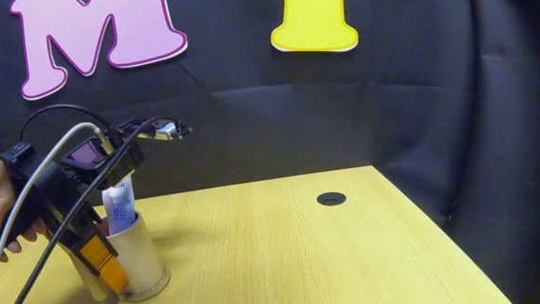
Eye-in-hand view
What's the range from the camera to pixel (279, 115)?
59.9 cm
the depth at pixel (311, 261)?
37.3 cm
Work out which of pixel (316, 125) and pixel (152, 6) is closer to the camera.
Pixel (152, 6)
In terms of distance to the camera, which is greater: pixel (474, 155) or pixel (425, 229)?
Pixel (474, 155)
